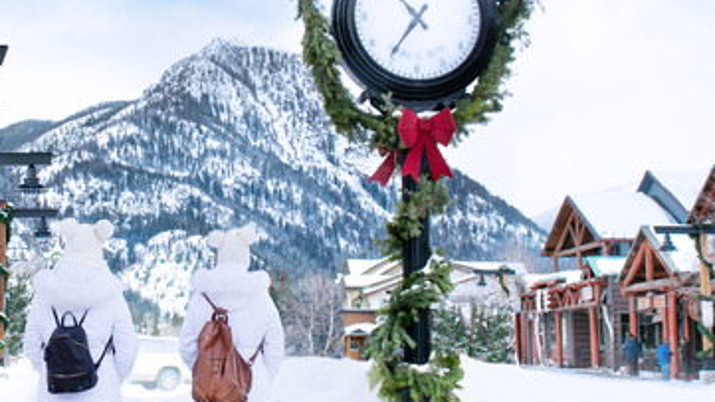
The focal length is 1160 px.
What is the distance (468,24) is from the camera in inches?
275

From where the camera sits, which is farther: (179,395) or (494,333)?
(494,333)

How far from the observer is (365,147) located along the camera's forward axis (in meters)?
6.92

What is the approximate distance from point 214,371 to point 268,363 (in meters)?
0.35

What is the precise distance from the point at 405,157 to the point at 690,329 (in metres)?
35.9

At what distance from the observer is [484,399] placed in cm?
2409

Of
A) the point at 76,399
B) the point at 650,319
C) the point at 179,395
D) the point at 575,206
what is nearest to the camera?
the point at 76,399

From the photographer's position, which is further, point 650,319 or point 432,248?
point 650,319

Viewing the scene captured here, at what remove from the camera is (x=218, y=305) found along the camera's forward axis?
719 centimetres

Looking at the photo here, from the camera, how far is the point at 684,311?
40.7 m

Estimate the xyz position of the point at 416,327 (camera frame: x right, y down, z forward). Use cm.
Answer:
(33, 72, 662)

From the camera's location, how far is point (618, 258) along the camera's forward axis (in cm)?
5011

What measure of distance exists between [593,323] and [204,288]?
45.7 meters

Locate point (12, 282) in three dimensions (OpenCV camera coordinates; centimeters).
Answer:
(-1861, 440, 6131)

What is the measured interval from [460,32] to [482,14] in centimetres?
16

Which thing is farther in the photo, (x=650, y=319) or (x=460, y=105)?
(x=650, y=319)

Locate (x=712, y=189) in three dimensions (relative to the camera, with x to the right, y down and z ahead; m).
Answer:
(11.59, -0.39, 39.46)

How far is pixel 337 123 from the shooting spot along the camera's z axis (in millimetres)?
6820

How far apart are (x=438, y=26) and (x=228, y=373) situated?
242 cm

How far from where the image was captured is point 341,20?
6.87m

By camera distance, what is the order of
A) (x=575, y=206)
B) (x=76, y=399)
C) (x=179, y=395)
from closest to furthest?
(x=76, y=399) < (x=179, y=395) < (x=575, y=206)

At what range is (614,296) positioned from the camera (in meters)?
48.7

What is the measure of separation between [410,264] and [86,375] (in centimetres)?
198
